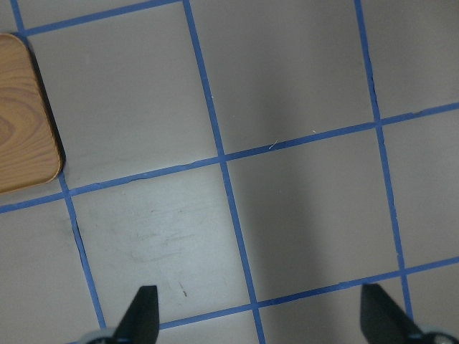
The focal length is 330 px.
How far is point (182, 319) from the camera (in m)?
0.524
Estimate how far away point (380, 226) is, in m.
0.515
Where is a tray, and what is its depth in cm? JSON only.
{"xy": [24, 121], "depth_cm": 48.4}
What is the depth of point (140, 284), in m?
0.517
